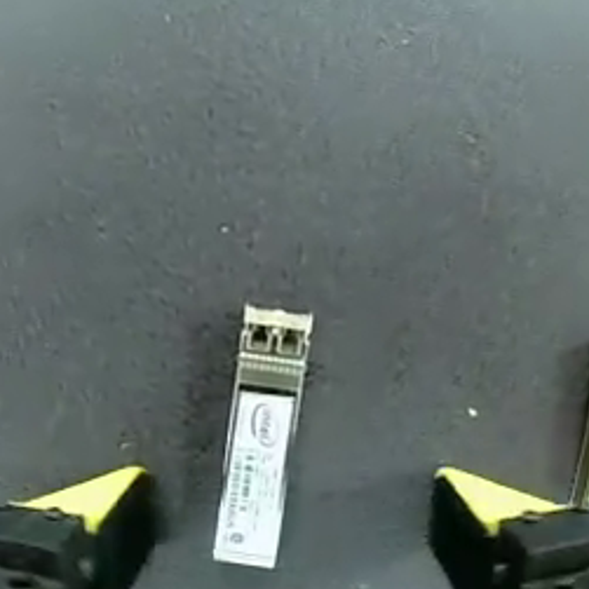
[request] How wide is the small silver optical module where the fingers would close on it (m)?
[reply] 0.013 metres.
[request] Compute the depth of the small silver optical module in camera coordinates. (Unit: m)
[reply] 0.097 metres.
